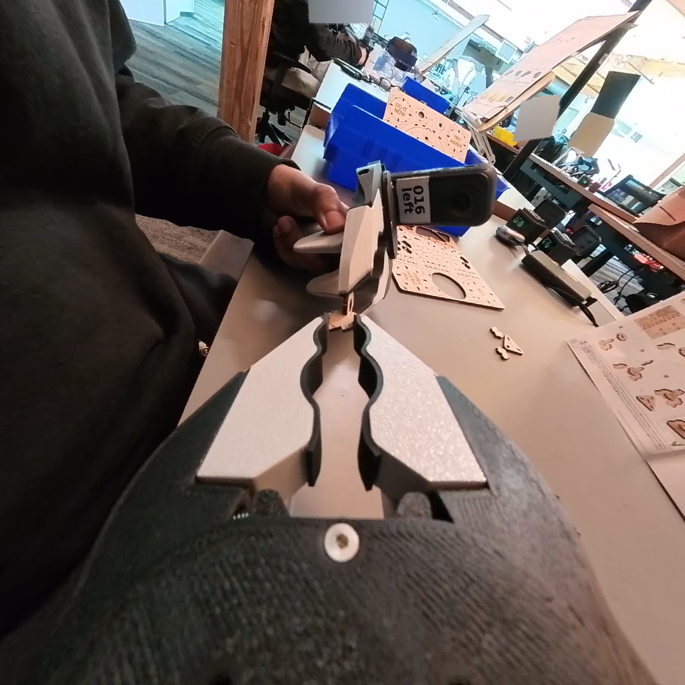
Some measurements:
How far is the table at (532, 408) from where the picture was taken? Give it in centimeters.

It's about 29.0 cm away.

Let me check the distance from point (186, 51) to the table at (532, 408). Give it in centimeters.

It's about 476.7 cm.

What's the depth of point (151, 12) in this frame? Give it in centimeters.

Estimated at 327.8 cm.

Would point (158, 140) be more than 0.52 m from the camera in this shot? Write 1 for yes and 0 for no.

0

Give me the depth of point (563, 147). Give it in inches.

About 129.7 in from the camera.

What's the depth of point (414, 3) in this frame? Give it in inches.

Estimated at 164.5 in.

